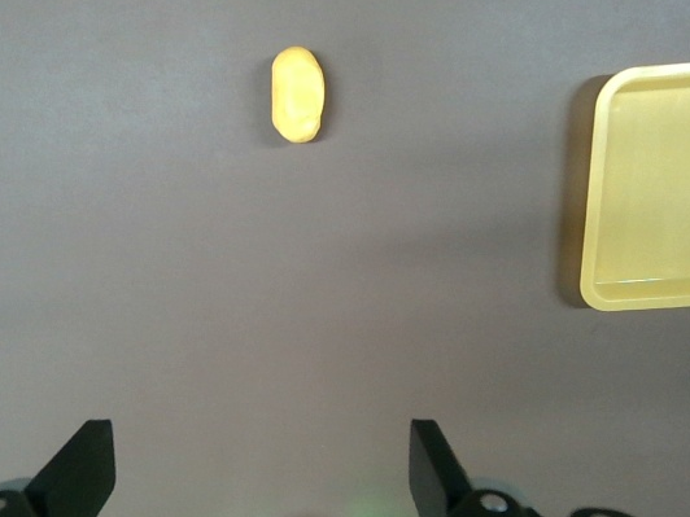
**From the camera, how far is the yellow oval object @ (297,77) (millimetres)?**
469 mm

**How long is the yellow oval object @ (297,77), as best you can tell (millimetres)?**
87 mm

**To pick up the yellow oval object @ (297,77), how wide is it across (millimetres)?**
48 mm

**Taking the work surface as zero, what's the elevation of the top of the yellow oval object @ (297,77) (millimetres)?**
64 mm

